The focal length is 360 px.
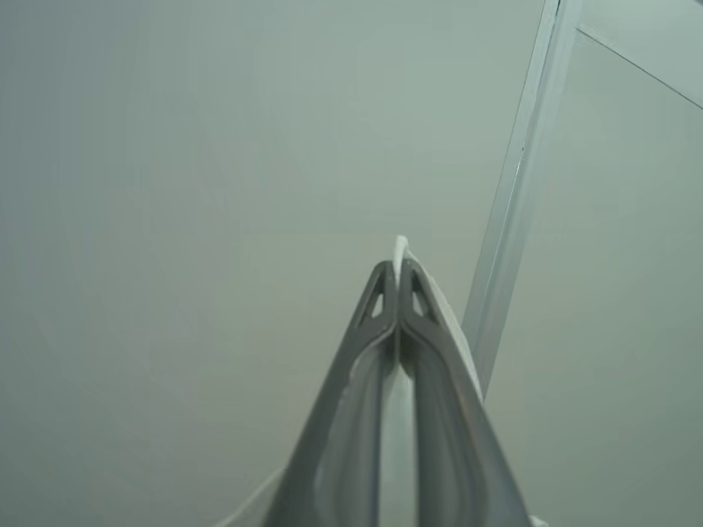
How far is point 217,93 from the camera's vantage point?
16.19 inches

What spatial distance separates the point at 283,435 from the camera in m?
0.451

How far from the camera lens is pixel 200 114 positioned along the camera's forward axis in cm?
40.8

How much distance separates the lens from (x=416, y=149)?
1.561 ft

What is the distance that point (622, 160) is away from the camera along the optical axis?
493 millimetres

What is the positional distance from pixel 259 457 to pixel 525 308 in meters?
0.401

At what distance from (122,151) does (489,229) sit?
1.472 ft

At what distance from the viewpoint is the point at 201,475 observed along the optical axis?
42.8cm

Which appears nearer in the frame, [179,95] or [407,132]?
[179,95]

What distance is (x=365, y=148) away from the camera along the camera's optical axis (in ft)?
1.507

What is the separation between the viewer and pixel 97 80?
38.0 cm

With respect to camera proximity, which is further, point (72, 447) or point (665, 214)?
point (665, 214)

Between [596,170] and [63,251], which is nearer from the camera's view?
[63,251]

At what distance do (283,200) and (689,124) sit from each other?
0.646 meters

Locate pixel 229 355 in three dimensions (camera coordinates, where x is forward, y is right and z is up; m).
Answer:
(0.434, -0.141, -0.107)

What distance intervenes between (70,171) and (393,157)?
0.361 m

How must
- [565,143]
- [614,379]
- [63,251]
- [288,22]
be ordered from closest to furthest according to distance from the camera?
[63,251], [288,22], [565,143], [614,379]

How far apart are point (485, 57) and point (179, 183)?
1.371ft

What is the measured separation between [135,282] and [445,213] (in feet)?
1.271

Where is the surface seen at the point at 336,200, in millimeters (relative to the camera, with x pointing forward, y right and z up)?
(454, -18, 80)

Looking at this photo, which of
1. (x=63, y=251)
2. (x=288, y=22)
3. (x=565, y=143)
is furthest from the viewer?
(x=565, y=143)

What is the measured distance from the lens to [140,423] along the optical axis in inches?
16.18

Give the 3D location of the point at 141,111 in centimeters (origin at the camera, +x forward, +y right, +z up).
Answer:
(39.4, -22.5, 16.4)
